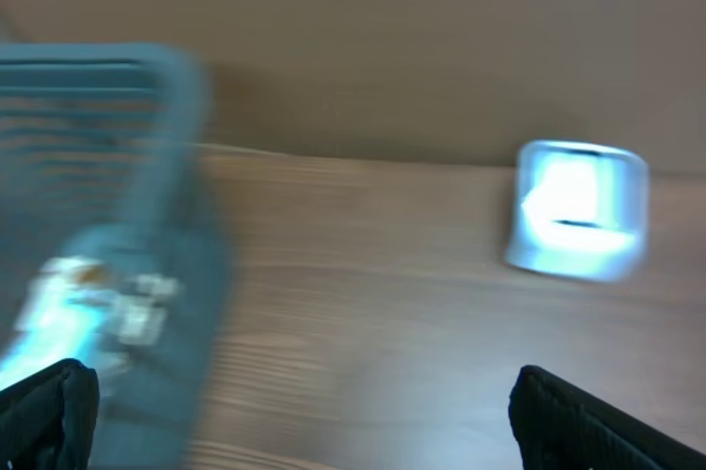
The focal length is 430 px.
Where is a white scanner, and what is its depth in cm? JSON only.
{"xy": [580, 211], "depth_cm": 43.4}
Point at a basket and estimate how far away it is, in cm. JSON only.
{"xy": [36, 194], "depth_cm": 48.1}
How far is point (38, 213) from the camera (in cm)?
49.5
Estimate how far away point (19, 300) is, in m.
0.48
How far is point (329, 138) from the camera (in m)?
0.59
